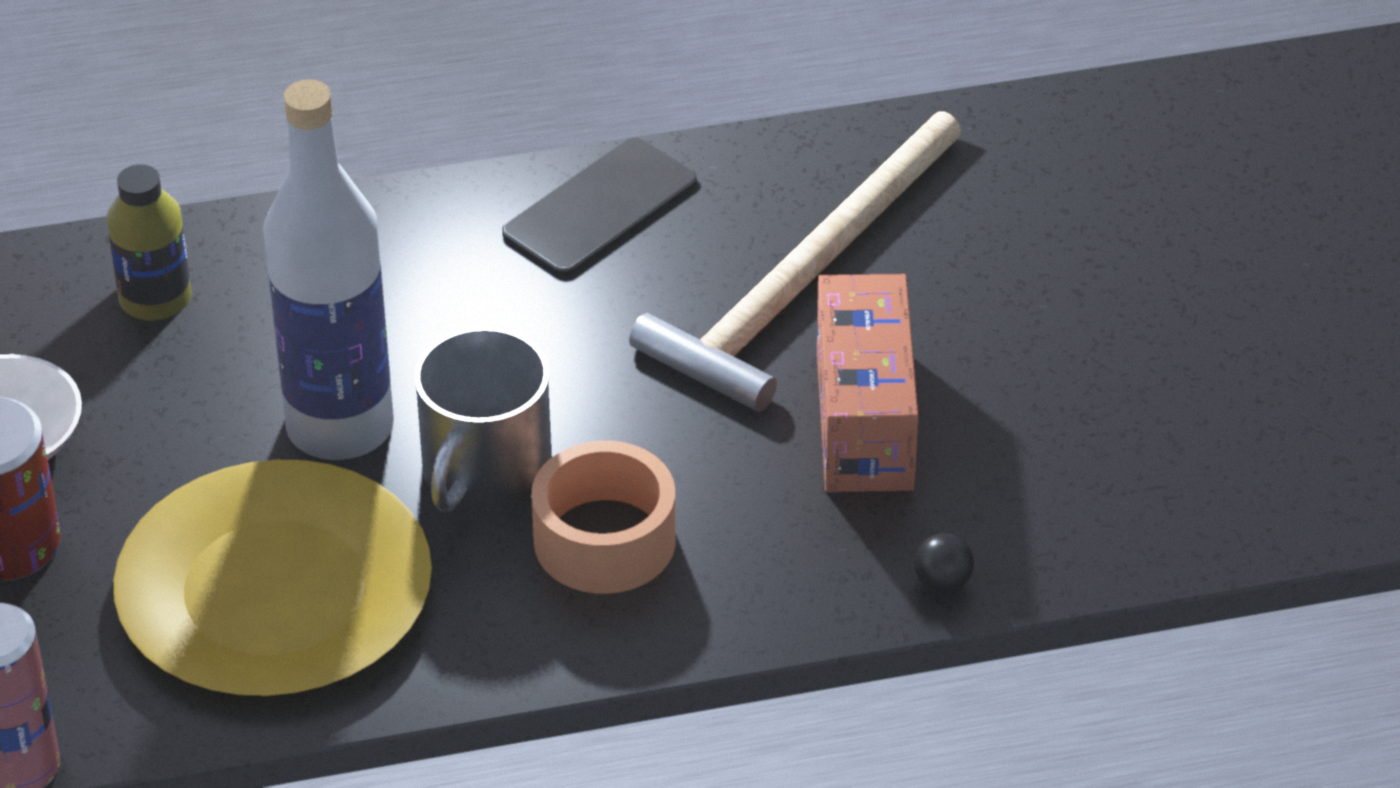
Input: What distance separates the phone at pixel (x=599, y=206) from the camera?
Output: 2.81 m
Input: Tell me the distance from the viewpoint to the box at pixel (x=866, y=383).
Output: 2.58 m
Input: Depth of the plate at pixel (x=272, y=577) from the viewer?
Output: 2.55 m
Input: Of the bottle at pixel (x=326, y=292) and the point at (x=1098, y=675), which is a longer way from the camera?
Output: The point at (x=1098, y=675)
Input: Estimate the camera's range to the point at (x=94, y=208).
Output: 4.06 m
